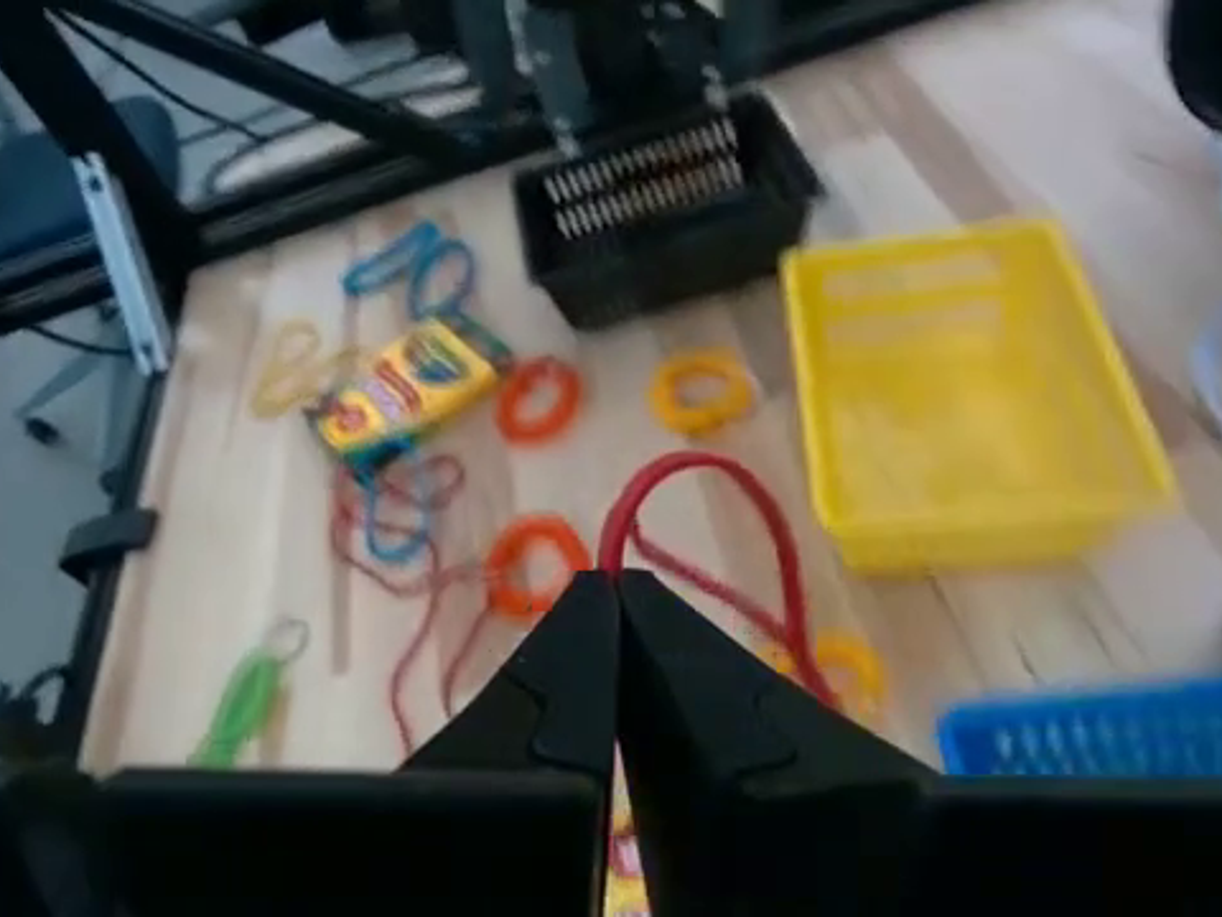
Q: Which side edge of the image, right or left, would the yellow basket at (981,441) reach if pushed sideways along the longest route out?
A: left
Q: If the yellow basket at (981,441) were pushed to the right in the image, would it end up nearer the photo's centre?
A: no
